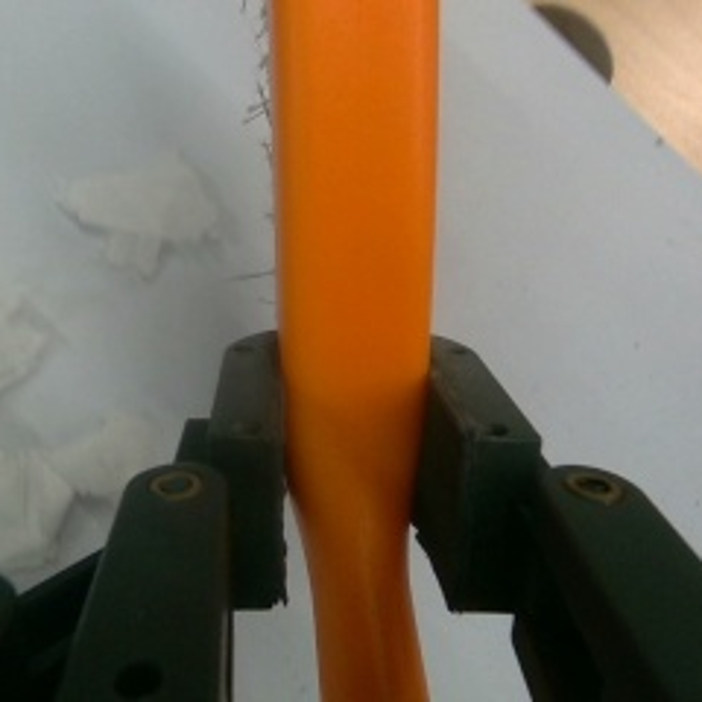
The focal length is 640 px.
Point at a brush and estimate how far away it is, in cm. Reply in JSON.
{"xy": [352, 176], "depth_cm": 8.2}
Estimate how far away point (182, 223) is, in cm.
19.6
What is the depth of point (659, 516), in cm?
6.6
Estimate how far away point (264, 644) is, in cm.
17.8
